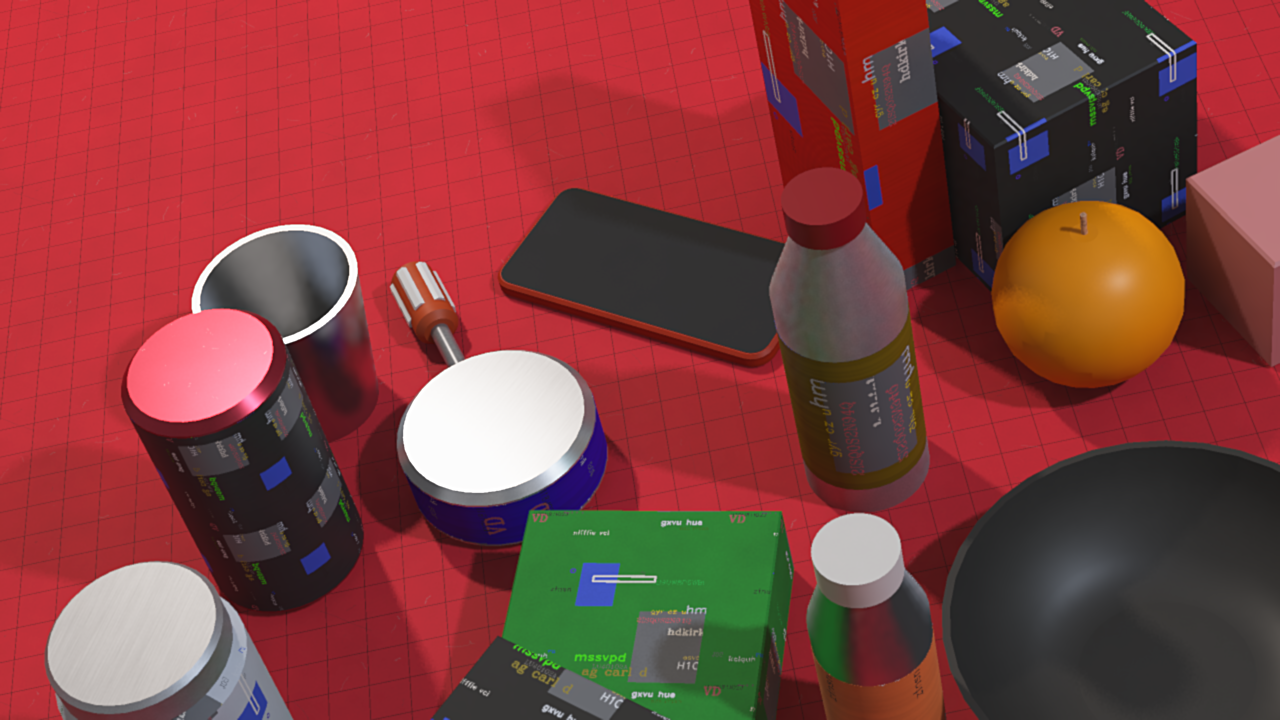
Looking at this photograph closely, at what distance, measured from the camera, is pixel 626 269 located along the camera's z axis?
3.439ft

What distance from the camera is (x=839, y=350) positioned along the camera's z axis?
2.852 ft

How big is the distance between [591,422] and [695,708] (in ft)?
0.513

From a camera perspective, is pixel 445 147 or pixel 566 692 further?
pixel 445 147

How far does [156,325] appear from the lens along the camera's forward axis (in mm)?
1091

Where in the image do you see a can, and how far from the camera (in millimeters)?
(244, 458), 888 millimeters

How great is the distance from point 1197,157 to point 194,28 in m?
0.545

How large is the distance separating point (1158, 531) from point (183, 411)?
37.6 centimetres

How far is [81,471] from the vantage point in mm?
1037

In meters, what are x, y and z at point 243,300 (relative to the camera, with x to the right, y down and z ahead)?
(-0.174, -0.026, 1.016)

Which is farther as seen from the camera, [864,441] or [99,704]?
[864,441]

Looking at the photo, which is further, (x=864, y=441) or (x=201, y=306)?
(x=201, y=306)

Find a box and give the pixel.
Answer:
(1059, 113)

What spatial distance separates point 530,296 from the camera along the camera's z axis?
1051 mm

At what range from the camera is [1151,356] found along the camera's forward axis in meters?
0.933

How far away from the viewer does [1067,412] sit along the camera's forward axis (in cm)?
95.7

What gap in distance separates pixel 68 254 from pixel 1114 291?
0.519 metres

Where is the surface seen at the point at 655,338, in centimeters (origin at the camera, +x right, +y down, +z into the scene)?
(0.7, -1.0, 102.5)

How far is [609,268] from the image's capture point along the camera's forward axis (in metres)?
1.050
